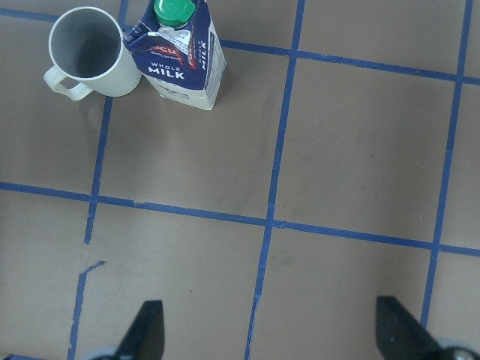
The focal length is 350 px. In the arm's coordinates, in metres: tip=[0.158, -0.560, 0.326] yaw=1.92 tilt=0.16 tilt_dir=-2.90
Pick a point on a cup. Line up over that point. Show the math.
Cup: at (88, 54)
Going straight down, the gripper lands at: (247, 233)
Offset right in the image ≈ -0.205 m
Offset up in the image ≈ 0.243 m
Image right, in the arm's axes = (cos(yaw), sin(yaw)) = (cos(1.92), sin(1.92)) = (-0.342, 0.940)
Image up, in the arm's axes = (-sin(yaw), cos(yaw)) = (-0.940, -0.342)
Move = offset right · image right + offset up · image up = -0.205 · (-0.342, 0.940) + 0.243 · (-0.940, -0.342) = (-0.158, -0.276) m
Goal = tip + move = (0.158, -0.560) + (-0.158, -0.276) = (0.000, -0.836) m
Length of the move = √((-0.158)² + (-0.276)²) = 0.318 m
Lined up before the move (within 0.02 m)? 0.318 ≥ 0.02, so no
